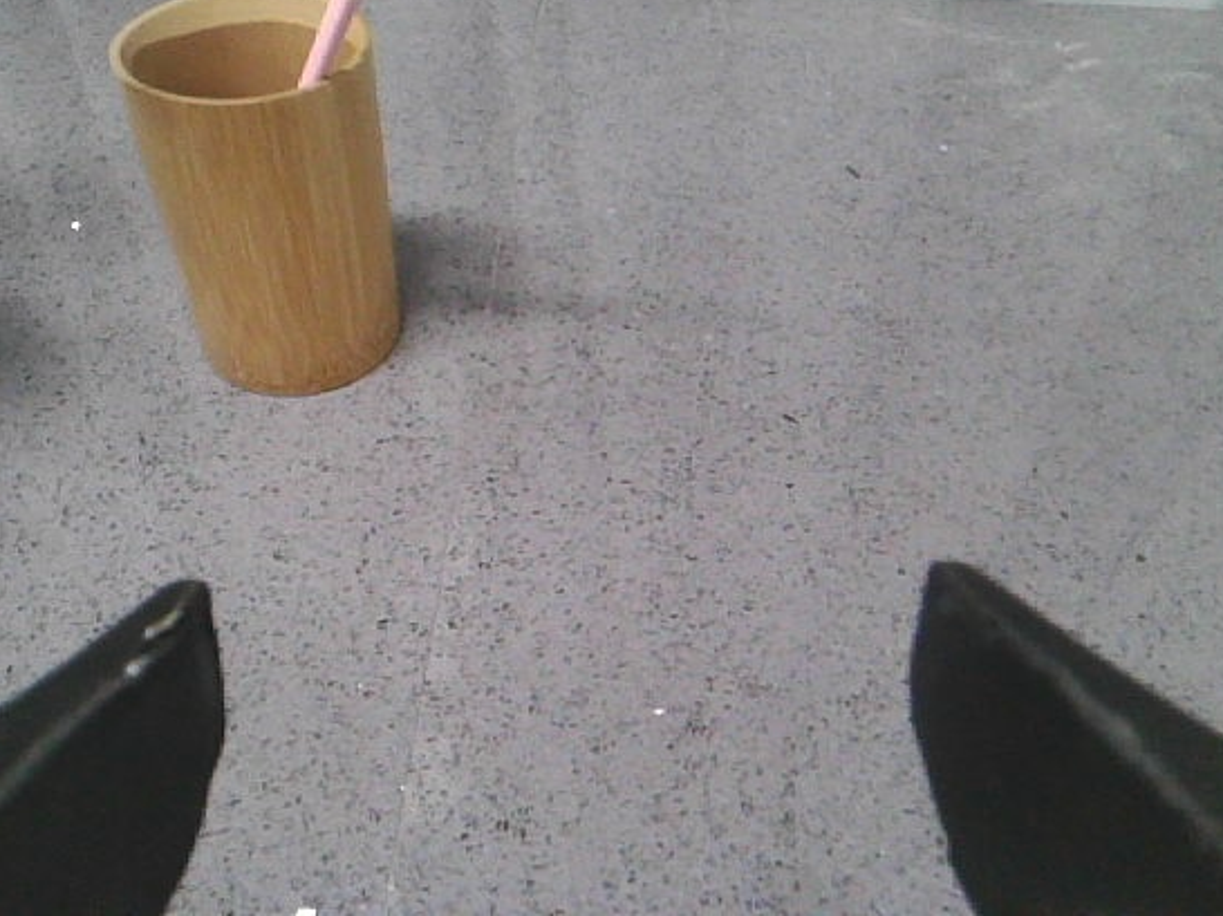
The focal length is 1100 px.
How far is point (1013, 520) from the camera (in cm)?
38.6
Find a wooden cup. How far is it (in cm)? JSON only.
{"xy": [265, 166], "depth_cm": 34.6}
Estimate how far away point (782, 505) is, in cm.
38.9
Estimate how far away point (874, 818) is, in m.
0.309
